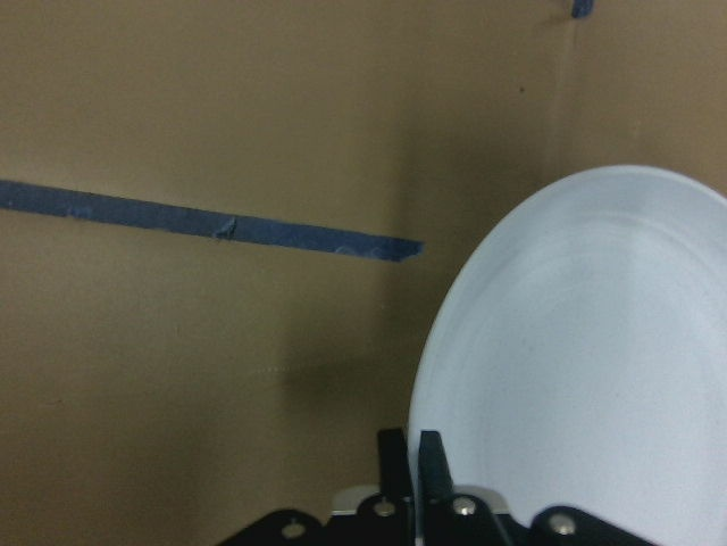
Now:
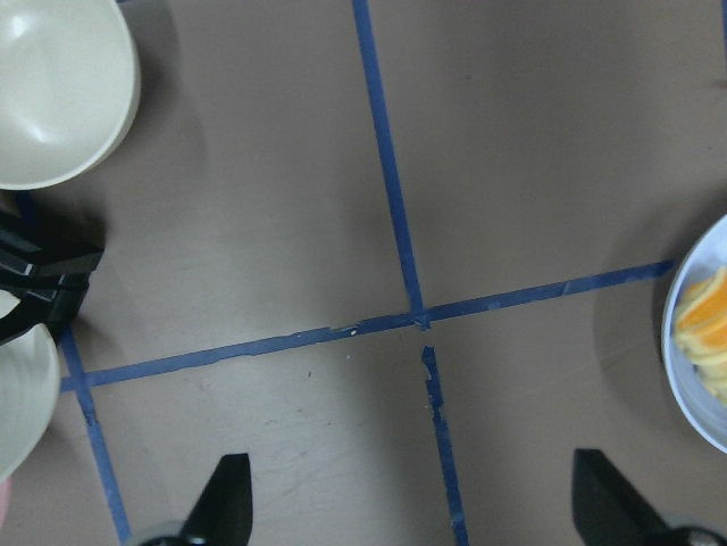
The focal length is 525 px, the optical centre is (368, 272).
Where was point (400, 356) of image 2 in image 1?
out of view
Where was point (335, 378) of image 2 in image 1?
out of view
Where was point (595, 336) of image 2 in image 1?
[174, 322]
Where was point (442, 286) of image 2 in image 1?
out of view
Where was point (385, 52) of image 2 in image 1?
out of view
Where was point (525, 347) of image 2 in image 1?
[24, 304]
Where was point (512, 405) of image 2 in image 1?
out of view
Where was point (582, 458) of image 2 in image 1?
on the gripper
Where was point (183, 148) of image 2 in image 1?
out of view
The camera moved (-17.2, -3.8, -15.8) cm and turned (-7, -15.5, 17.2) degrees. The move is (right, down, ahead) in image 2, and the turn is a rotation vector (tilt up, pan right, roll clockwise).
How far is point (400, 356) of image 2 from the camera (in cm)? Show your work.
Match in image 1: out of view, so can't triangulate
Estimated depth ≈ 36.6 cm
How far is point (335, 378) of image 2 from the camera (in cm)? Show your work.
Match in image 1: out of view, so can't triangulate
Estimated depth ≈ 36.7 cm
